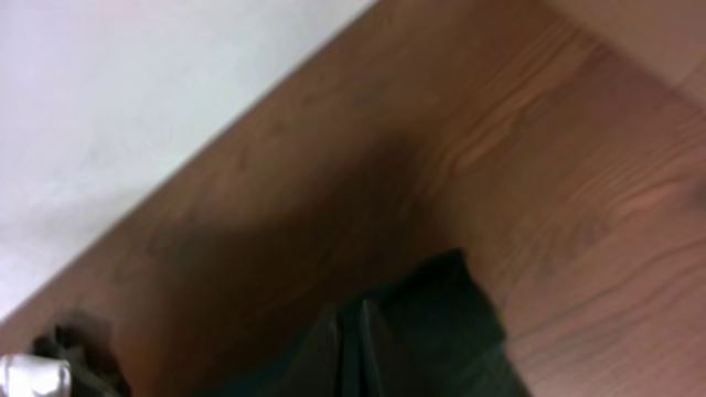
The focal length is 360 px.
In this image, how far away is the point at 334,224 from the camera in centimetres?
56.2

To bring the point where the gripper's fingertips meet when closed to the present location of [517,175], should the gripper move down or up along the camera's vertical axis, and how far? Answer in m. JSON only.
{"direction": "up", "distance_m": 0.064}

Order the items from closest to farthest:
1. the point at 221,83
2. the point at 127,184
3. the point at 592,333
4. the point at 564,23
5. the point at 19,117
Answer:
the point at 592,333
the point at 19,117
the point at 564,23
the point at 221,83
the point at 127,184

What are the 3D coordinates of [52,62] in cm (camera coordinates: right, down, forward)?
(-37.0, -16.8, 44.1)

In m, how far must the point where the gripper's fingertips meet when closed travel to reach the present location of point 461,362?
0.426

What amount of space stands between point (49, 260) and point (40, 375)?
0.233m

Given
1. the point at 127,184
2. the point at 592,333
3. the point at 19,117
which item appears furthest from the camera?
the point at 127,184

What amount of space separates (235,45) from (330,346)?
23.15 inches

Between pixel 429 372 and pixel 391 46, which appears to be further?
pixel 391 46

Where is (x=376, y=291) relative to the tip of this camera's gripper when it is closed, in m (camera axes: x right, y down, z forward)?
(0.039, 0.101, 0.418)

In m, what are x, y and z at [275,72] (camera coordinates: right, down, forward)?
(-0.134, -0.225, 0.645)

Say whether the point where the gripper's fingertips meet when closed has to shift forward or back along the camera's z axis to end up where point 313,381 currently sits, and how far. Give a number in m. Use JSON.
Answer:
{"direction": "back", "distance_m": 0.037}

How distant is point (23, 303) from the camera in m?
0.749

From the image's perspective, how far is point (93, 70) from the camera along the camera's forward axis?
0.473 m

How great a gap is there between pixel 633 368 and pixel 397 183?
0.358 meters

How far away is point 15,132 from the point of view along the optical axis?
482mm

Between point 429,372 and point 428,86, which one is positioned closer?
point 429,372

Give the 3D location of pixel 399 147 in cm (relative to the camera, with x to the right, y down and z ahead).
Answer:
(7.8, -7.7, 55.7)

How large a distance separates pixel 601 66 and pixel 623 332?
34.6cm

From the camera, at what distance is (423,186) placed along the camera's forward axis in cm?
52.9

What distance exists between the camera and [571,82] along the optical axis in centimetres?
49.4

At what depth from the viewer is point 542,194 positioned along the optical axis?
0.473 m

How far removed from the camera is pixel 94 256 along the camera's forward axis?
717 mm

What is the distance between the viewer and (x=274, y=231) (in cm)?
59.5

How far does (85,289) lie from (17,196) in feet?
0.782

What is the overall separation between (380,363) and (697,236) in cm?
52.6

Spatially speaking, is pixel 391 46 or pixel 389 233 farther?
pixel 391 46
